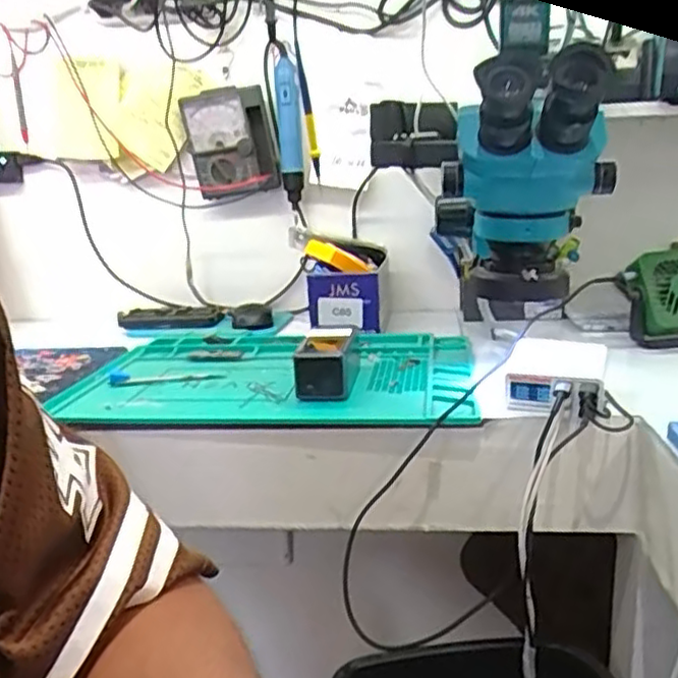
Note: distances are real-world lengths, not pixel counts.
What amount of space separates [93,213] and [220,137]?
0.23 metres

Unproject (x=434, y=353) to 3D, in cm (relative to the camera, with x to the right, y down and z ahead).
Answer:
(11.3, 1.8, 83.3)

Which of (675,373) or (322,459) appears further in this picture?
(675,373)

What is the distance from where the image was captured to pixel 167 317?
3.375ft

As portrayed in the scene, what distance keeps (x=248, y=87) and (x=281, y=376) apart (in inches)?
15.62

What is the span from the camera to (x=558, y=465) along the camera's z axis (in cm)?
63.7

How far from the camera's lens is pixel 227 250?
3.358ft

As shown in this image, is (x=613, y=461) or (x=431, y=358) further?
(x=431, y=358)

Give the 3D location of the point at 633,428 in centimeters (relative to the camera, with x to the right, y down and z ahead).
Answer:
(25.7, 7.8, 61.2)

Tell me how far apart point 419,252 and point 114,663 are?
825 millimetres

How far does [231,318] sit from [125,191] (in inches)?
9.30

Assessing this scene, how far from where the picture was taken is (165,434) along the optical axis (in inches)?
27.17

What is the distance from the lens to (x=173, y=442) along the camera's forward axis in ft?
2.30

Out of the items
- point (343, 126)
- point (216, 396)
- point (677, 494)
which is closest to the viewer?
point (677, 494)

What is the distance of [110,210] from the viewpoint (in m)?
1.01

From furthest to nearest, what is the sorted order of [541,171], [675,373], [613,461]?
[675,373], [613,461], [541,171]

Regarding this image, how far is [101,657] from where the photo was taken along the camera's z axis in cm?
25.5

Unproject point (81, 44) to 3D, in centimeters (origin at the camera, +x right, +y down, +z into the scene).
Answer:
(-34.0, -39.0, 92.7)

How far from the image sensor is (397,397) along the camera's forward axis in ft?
2.31

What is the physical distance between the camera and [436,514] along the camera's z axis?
26.34 inches

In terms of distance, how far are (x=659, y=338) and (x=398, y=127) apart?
399mm

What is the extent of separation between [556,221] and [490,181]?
0.08 metres

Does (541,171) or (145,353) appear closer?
(541,171)
